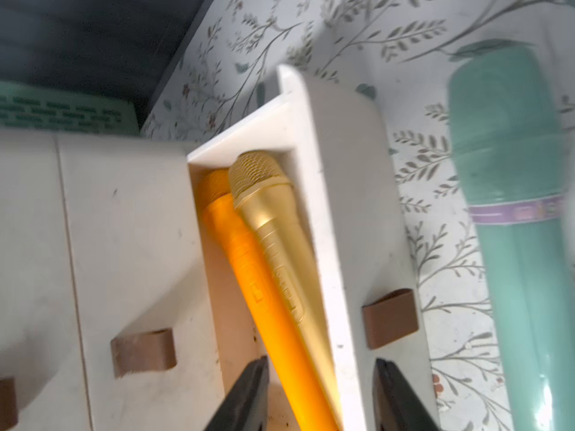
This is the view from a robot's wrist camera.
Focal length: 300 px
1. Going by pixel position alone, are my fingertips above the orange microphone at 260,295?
No.
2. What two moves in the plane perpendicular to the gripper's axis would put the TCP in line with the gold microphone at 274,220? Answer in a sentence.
The gripper should go 1.5 in left and 0.9 in down.
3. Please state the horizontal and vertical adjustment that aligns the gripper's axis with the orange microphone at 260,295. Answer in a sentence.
Shift 2.1 in left and 3.3 in down.
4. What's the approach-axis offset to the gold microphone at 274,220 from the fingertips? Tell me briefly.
5.3 in forward.
